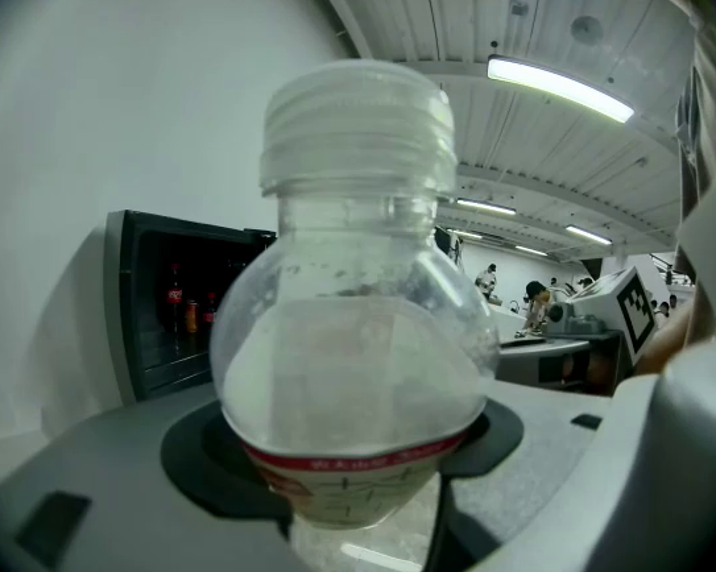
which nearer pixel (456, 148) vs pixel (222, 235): pixel (222, 235)
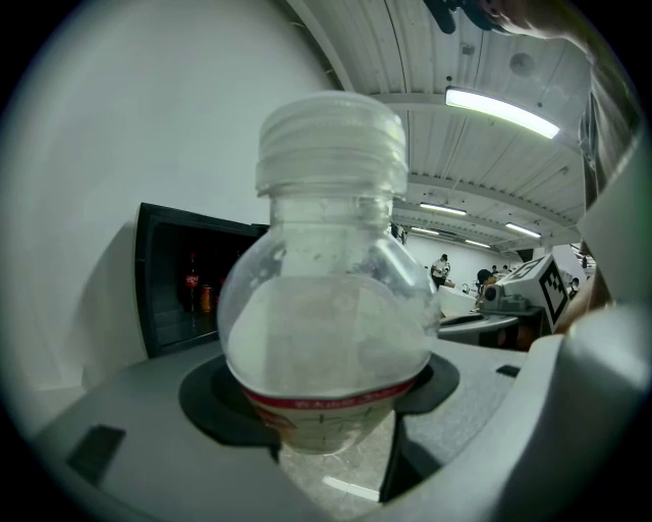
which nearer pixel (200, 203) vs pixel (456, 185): pixel (200, 203)
